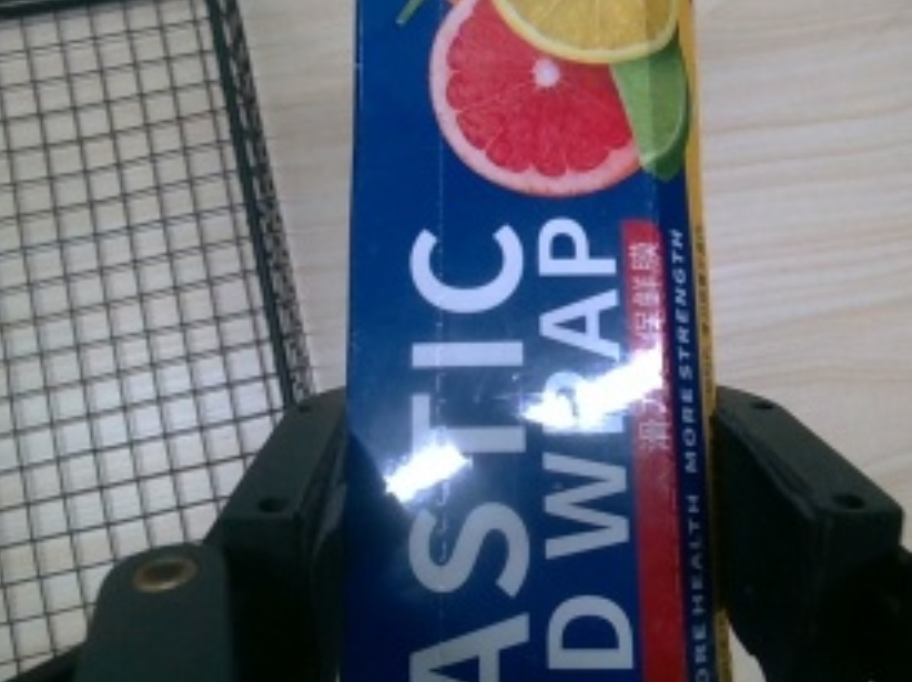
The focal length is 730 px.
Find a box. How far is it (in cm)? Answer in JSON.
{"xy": [534, 663], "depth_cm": 8.3}
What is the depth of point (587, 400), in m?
0.090
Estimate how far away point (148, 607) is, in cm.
6.3
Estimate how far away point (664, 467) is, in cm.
8.8
